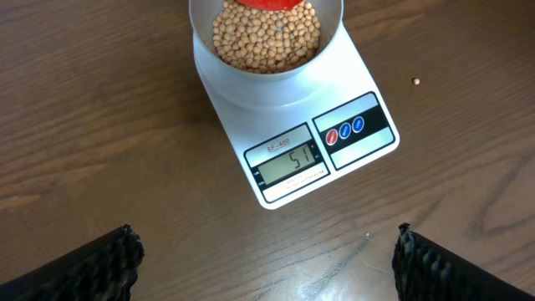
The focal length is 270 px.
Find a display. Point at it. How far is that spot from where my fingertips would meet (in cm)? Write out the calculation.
Where the fingertips would meet: pixel (267, 247), depth ≈ 9.5 cm
Display: pixel (298, 158), depth ≈ 26.0 cm
Ahead = object depth - fingertip depth = 26.0 - 9.5 = 16.5 cm
Right of the fingertips ≈ 2.7 cm
Down from the fingertips ≈ -2.7 cm
Distance = √(ahead² + right² + down²) = √(16.5² + 2.7² + (-2.7)²) = 16.9 cm
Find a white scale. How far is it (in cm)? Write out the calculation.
Pixel: (309, 125)
Opposite edges: (223, 126), (362, 61)
Size in pixels = √((362 - 223)² + (126 - 61)²) = 153 px
Real size ≈ 15.1 cm
Depth = focal length · real size / size in pixels = 270 · 15.1 / 153 = 26.6 cm
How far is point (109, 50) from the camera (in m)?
0.291
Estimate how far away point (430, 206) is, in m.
0.272
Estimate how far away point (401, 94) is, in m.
0.287
